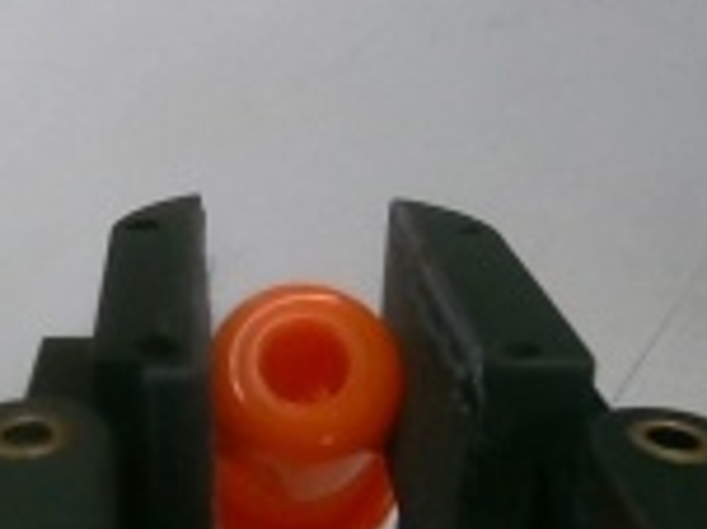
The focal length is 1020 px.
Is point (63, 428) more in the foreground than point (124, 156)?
Yes

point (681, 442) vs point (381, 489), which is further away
Point (381, 489)

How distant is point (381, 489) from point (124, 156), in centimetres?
16.7 cm

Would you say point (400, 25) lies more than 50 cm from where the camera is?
No

